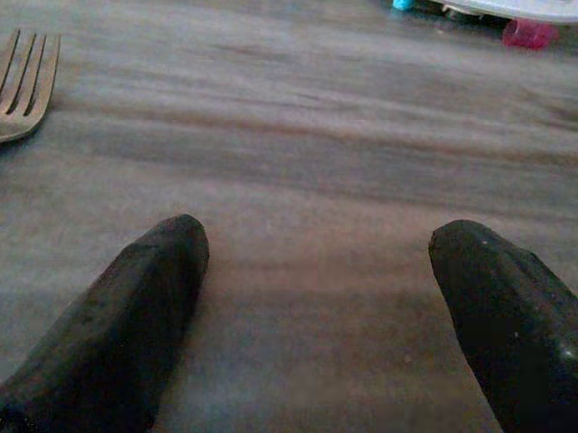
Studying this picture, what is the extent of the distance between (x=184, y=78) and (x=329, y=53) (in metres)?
0.09

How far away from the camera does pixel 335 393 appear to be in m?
0.08

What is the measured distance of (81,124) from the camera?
130 millimetres

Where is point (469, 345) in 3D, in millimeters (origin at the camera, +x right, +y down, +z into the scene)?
(41, 31, 81)

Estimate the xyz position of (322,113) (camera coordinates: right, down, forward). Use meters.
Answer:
(0.015, -0.042, 0.158)

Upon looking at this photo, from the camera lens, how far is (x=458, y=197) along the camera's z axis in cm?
13.3

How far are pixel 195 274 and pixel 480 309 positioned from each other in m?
0.07

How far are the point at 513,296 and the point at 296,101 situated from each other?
0.12 meters

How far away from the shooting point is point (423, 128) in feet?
0.53

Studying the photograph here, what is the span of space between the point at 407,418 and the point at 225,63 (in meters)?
0.16

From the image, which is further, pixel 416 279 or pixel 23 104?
pixel 23 104

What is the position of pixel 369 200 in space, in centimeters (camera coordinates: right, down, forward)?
(2.8, -0.3, 12.5)

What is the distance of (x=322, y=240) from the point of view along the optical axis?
11.0cm

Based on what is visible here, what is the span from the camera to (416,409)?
0.08 meters

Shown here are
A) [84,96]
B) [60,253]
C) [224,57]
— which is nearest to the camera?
[60,253]

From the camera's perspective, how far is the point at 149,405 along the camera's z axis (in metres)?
0.07

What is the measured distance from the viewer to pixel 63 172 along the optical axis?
0.11 metres

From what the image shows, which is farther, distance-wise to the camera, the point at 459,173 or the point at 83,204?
the point at 459,173

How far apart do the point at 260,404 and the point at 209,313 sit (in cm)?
2.4

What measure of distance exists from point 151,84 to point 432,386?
0.491ft

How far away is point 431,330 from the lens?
0.09 meters

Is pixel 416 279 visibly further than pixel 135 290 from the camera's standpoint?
Yes

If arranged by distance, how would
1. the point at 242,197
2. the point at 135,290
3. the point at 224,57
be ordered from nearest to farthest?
1. the point at 135,290
2. the point at 242,197
3. the point at 224,57
